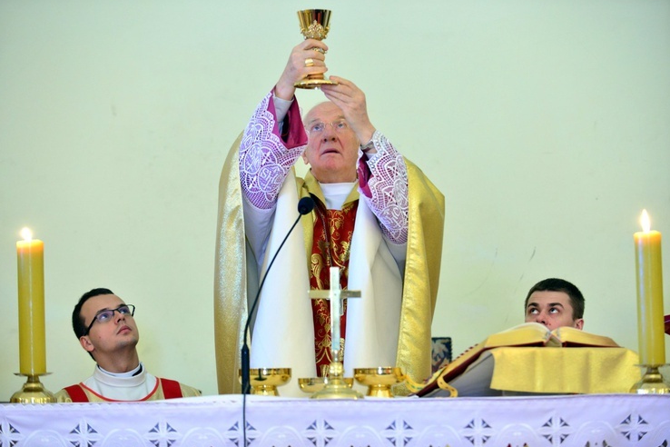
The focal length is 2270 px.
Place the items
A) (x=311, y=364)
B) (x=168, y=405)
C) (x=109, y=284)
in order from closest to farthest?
(x=168, y=405) < (x=311, y=364) < (x=109, y=284)

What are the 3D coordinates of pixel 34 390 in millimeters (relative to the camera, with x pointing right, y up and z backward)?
(-753, -418, -5683)

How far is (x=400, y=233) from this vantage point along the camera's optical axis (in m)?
7.77

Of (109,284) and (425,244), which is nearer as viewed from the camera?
(425,244)

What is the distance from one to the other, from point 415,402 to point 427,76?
600cm

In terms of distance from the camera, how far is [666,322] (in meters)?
8.46

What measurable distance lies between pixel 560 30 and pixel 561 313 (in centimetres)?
254

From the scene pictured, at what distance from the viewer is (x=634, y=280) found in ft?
34.4

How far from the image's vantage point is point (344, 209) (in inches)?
326

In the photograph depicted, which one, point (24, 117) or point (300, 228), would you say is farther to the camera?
point (24, 117)

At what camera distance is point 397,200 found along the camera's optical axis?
299 inches

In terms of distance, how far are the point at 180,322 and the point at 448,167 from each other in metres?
1.47

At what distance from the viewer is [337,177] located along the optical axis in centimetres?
848

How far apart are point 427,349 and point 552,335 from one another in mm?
1906

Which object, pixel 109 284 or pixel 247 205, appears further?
pixel 109 284

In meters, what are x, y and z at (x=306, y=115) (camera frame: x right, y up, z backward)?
(-0.11, 0.42, -8.74)

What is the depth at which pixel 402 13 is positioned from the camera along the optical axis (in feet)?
35.5

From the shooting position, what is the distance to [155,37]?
10.7 meters

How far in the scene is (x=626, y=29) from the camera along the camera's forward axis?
35.4 feet

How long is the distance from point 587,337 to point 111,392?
3.93m

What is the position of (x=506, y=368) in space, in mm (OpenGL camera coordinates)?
(395, -334, -5227)

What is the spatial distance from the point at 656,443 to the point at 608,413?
4.9 inches

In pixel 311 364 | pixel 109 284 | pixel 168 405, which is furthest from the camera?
pixel 109 284
